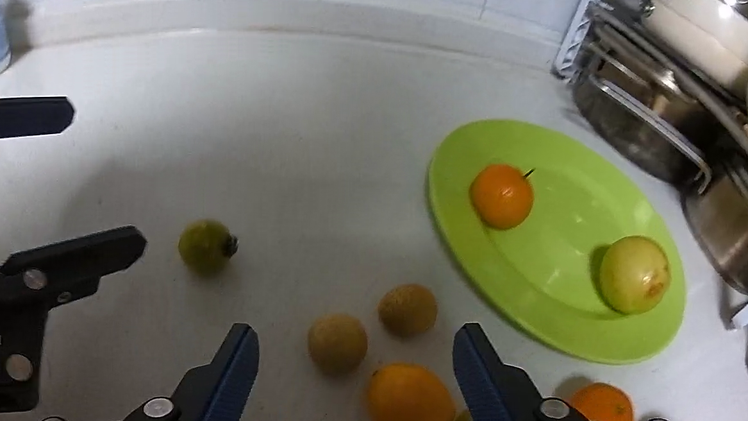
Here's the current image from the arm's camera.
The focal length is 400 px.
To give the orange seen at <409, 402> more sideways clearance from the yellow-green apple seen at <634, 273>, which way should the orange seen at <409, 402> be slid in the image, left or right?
Left.
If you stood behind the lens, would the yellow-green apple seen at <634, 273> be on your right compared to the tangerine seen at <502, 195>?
Yes.
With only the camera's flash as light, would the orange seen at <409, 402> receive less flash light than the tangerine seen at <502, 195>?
No.
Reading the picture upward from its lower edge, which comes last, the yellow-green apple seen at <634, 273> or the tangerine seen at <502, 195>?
The tangerine.
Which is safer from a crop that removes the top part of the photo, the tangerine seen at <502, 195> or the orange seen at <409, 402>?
The orange.
